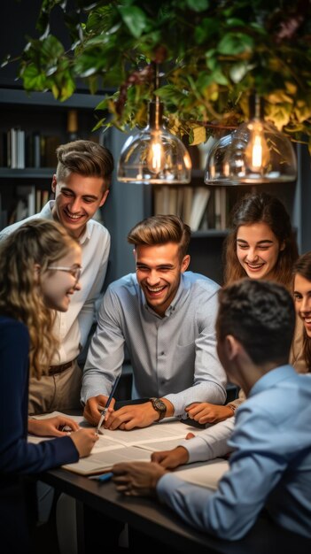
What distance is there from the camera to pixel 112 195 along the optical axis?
4785mm

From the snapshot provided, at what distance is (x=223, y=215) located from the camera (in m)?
5.15

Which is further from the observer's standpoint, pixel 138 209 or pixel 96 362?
pixel 138 209

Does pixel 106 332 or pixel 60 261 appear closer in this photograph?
pixel 60 261

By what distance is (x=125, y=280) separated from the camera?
122 inches

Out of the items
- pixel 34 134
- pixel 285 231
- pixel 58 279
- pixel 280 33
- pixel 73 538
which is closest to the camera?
pixel 280 33

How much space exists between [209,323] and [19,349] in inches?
46.0

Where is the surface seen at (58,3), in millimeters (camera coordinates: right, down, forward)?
(-285, -802, 2238)

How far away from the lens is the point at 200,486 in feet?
6.07

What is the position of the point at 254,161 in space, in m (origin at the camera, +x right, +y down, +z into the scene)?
(0.25, -0.29, 1.94)

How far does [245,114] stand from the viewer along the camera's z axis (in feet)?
6.54

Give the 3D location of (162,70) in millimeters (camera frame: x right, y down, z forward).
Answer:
(20, -573, 2119)

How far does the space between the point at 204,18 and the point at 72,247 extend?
70 centimetres

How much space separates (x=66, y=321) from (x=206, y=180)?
991 mm

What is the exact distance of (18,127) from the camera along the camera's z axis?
4621mm

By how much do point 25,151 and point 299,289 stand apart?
2567 millimetres

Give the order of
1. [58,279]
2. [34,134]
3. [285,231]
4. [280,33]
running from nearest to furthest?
1. [280,33]
2. [58,279]
3. [285,231]
4. [34,134]

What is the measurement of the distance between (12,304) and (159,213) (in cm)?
303

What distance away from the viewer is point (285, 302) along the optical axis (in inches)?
68.3

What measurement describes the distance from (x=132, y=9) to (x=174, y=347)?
1.52 metres

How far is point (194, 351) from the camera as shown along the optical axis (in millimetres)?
2982

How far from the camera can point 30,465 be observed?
78.0 inches

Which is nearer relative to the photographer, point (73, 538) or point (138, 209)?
point (73, 538)
